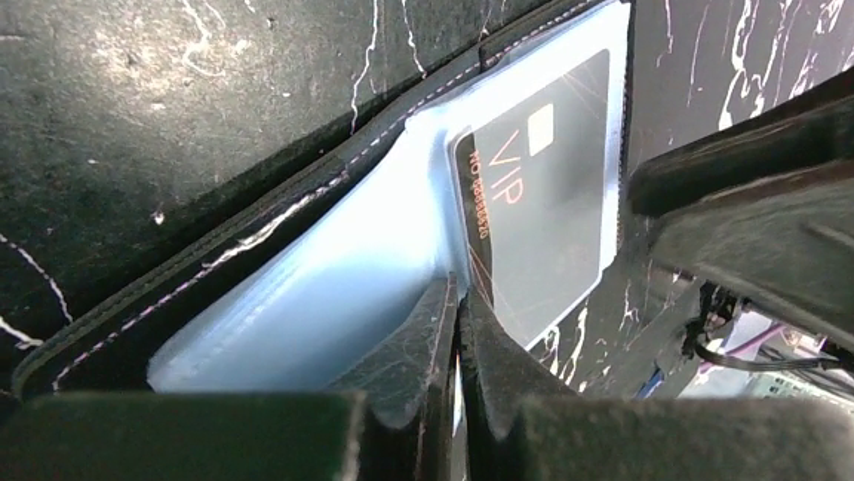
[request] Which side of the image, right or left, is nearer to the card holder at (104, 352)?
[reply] left
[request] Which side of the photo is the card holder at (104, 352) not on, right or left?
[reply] right
